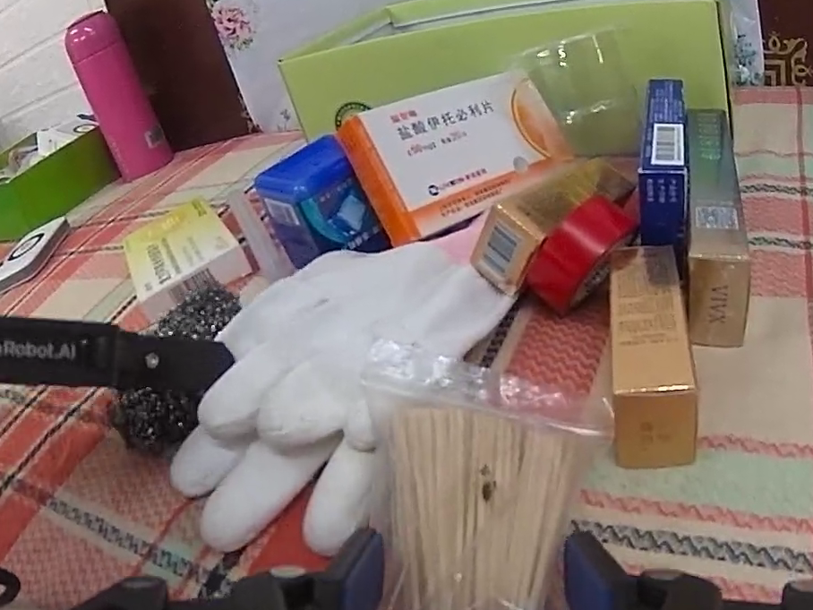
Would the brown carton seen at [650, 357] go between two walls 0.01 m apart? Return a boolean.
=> False
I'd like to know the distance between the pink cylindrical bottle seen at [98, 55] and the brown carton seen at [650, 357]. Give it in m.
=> Around 0.661 m.
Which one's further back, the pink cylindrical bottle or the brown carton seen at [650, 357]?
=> The pink cylindrical bottle.
